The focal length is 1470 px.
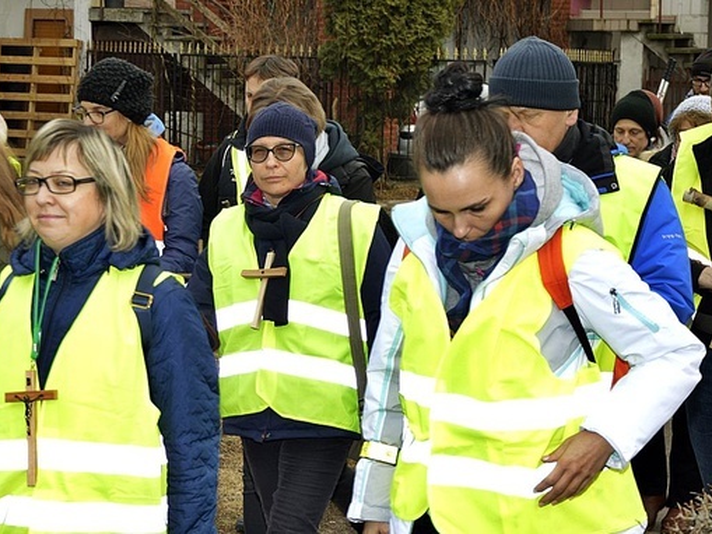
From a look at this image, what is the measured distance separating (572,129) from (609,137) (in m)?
0.24

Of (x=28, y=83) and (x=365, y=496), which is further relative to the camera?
(x=28, y=83)

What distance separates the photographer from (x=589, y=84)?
21.5 metres

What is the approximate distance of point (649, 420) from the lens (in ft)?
11.4

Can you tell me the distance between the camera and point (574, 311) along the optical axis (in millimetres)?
3615

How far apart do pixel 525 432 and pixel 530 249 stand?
0.45m

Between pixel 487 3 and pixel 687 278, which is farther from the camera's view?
pixel 487 3

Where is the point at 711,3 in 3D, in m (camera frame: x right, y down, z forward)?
(6.34, -4.71, 26.11)

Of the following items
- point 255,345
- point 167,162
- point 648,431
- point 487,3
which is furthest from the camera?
point 487,3

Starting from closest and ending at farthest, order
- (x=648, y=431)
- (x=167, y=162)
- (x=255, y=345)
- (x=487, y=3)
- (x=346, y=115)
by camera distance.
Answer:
(x=648, y=431) < (x=255, y=345) < (x=167, y=162) < (x=346, y=115) < (x=487, y=3)

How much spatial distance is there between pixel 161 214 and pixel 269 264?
135cm

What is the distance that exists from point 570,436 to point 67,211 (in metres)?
1.45

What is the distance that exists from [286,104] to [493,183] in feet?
6.59

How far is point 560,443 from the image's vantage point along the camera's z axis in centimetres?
357

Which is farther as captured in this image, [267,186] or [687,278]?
[267,186]

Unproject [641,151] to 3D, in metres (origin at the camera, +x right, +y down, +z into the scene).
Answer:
(1.45, -0.59, 7.43)

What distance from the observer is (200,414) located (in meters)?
3.93

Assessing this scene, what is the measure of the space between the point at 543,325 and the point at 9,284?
149 cm

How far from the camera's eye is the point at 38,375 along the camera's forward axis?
12.7ft

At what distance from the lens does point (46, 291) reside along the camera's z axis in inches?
155

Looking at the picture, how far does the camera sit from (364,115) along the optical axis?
62.7 feet

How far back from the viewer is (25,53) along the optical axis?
2124cm

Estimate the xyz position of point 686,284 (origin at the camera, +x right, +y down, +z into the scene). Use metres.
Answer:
(0.98, 0.05, 4.33)
